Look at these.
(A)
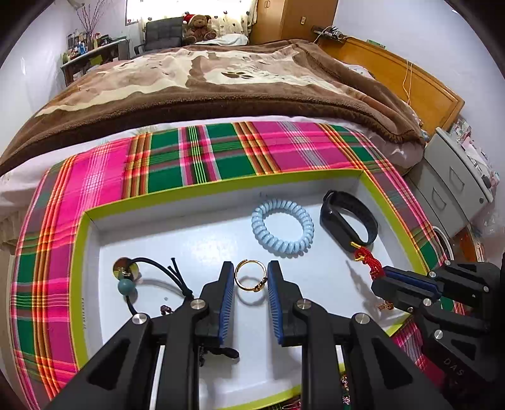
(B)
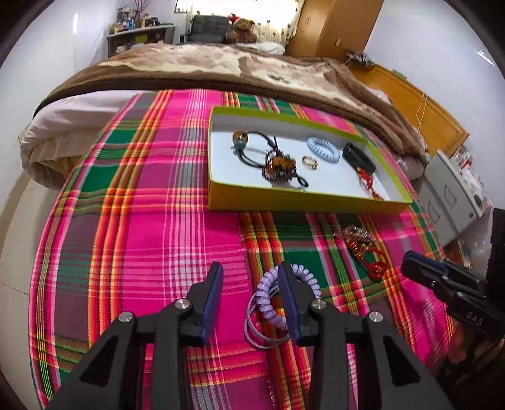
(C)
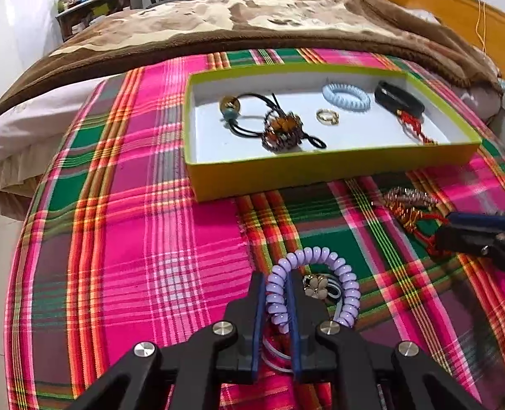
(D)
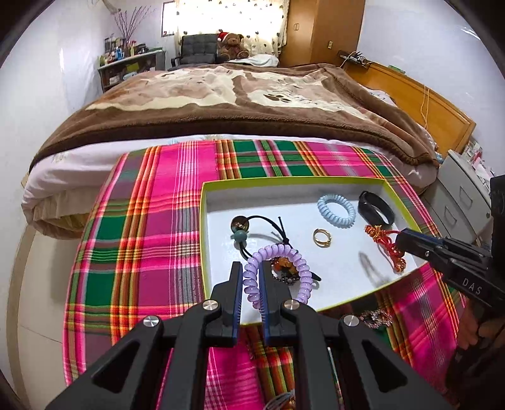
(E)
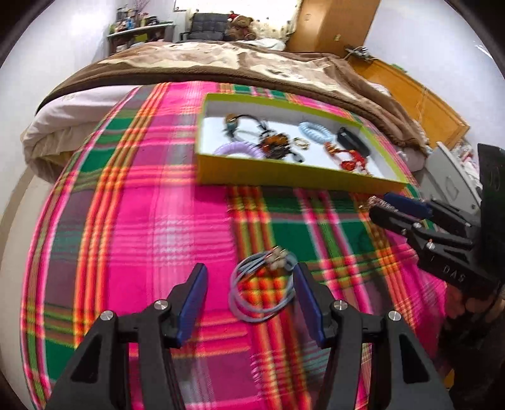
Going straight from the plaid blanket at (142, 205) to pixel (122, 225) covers 2.4 centimetres.
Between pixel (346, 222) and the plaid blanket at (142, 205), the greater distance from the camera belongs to pixel (346, 222).
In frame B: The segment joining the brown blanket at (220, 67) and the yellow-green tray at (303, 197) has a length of 84.5 centimetres.
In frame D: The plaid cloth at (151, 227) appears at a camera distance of 20.1 centimetres.
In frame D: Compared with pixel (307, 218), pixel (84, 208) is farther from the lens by 16.4 centimetres.
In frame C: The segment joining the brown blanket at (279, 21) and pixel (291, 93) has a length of 73.1 centimetres.
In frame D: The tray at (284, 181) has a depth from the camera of 22.7 centimetres.
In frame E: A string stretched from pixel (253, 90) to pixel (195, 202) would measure 30.3 centimetres.
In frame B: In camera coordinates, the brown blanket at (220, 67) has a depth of 66.9 centimetres.
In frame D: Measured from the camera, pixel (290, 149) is 32.5 centimetres away.
